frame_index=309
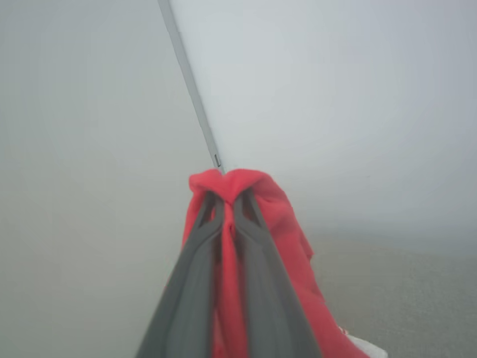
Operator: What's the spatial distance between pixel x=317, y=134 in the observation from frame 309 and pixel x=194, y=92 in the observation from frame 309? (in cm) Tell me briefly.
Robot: It's about 29.4 cm.
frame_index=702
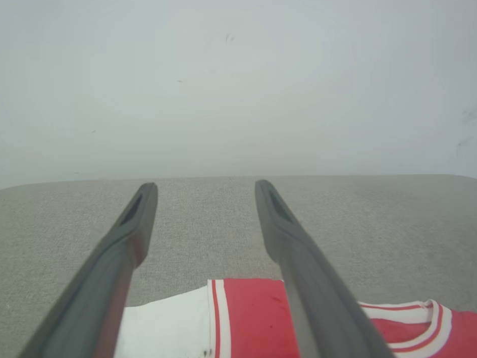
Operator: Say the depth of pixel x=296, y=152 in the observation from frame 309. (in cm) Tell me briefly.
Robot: Close to 54.5 cm.
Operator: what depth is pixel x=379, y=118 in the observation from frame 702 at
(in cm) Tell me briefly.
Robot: 67.5 cm, roughly.
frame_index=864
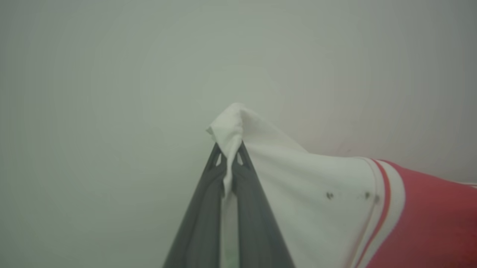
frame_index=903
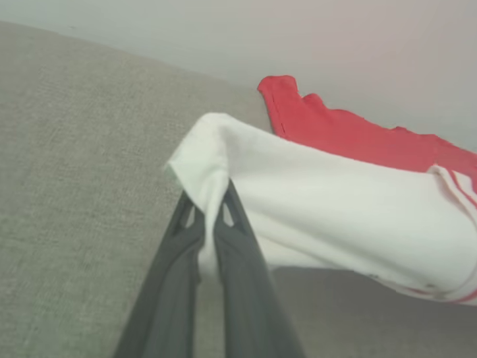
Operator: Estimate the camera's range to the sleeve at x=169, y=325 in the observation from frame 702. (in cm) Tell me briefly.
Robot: Its depth is about 22.8 cm.
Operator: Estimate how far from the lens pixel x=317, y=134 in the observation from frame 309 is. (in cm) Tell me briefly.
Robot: Its depth is about 50.0 cm.
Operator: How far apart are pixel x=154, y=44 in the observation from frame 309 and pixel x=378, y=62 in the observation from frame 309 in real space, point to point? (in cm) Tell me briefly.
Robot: About 43.3 cm.
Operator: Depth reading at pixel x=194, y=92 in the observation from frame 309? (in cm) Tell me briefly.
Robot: Pixel x=194, y=92 in the observation from frame 309 sits about 55.9 cm away.
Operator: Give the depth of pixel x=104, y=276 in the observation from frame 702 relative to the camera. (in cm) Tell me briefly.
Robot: I'd estimate 6.2 cm.
